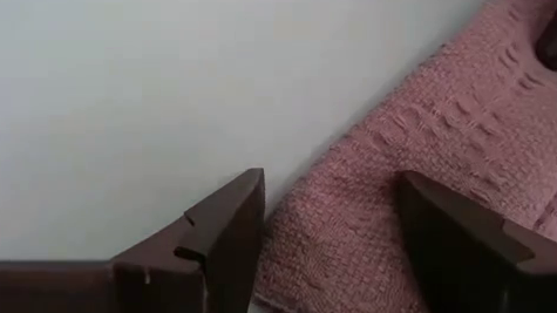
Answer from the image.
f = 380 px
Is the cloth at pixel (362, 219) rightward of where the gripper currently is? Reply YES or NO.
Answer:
YES
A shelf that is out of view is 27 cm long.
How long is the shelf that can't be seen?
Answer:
27 cm
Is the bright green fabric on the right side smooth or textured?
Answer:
It's textured, but pinkish-mauve, not green.
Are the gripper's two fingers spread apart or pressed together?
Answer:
Spread apart
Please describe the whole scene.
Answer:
A textured, pinkish-mauve cloth takes up the right side of the view, against a plain pale grey surface. The dark fingers of a gripper reach in from the bottom edge, near the cloth. The picture is somewhat blurry.
